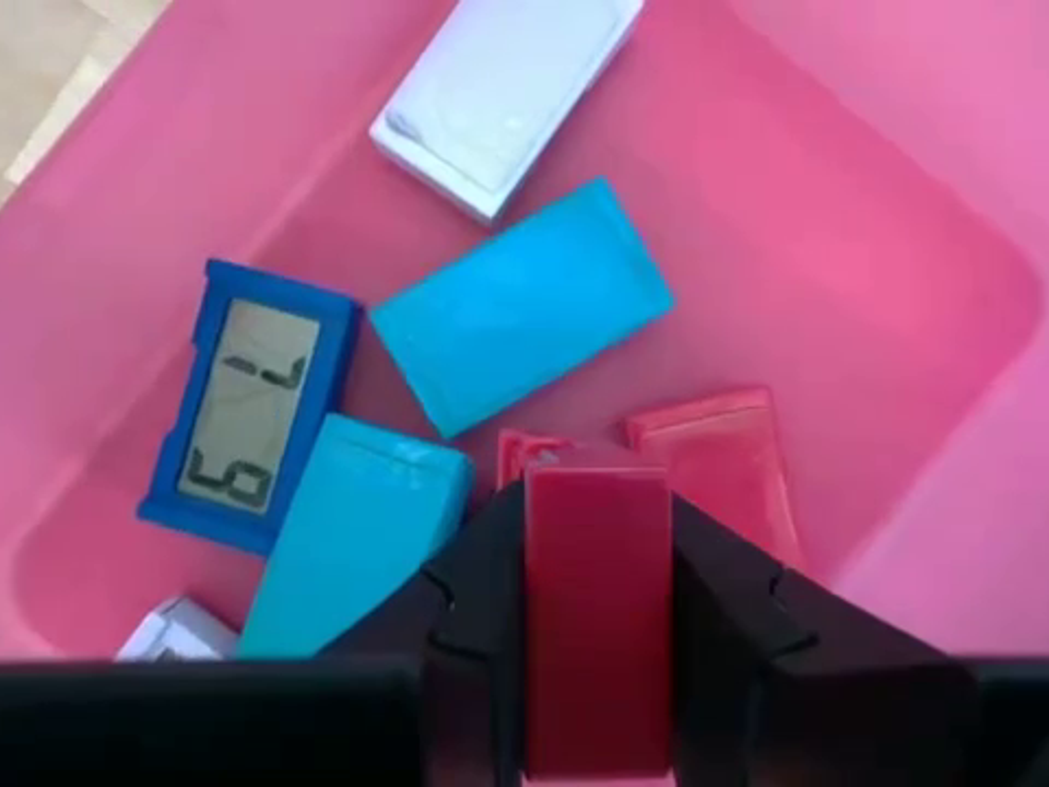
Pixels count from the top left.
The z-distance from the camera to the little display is 6 inches.
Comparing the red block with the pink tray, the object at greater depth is the pink tray.
